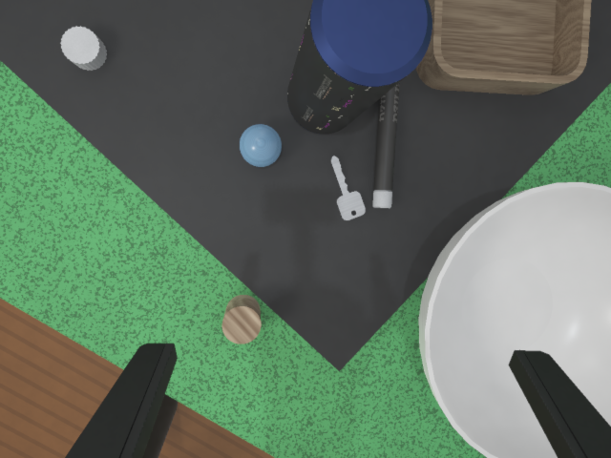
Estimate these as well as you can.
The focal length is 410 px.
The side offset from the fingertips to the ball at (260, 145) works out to 4.0 cm to the left.
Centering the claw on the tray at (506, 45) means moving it 14.3 cm to the right and 3.5 cm up.
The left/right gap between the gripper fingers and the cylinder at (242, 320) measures 5.2 cm to the left.
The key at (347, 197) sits 21.9 cm from the gripper's fingertips.
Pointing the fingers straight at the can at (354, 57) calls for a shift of 1.1 cm to the right and 4.7 cm up.
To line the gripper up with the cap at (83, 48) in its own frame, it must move 3.8 cm up.
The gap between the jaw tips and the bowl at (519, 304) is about 28.7 cm.
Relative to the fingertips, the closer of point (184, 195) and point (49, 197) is point (184, 195).
